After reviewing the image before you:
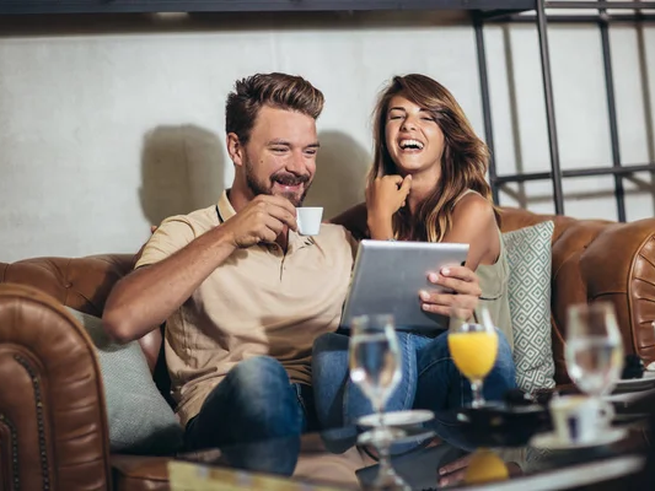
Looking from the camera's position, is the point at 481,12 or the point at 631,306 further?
the point at 481,12

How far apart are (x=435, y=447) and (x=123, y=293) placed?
2.98 feet

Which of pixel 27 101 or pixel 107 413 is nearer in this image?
pixel 107 413

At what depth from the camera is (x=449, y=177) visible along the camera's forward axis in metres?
2.87

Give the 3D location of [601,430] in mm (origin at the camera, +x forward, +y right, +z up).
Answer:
(1492, 393, -265)

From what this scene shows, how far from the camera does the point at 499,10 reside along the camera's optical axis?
3687mm

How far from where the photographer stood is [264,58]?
338cm

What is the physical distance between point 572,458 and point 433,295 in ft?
3.03

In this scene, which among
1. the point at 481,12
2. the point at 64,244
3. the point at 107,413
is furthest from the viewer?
the point at 481,12

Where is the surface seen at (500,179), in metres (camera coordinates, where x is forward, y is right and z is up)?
(3.82, 0.64, 0.24)

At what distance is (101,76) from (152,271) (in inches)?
42.3

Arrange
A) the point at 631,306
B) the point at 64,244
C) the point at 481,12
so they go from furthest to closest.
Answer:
the point at 481,12, the point at 64,244, the point at 631,306

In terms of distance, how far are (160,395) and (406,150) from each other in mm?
961

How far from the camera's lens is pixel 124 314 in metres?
2.25

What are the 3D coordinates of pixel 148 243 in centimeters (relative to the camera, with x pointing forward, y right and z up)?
(248, -43, 0)

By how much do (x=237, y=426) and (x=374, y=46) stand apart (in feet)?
6.23

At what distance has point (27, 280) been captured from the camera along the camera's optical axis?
8.51 ft

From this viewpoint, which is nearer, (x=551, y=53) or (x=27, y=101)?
(x=27, y=101)

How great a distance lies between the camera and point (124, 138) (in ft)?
10.4

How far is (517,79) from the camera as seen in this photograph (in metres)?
3.89

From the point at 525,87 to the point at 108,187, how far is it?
1652 mm

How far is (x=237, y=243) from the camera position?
91.9 inches

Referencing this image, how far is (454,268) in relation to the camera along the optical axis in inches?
89.1
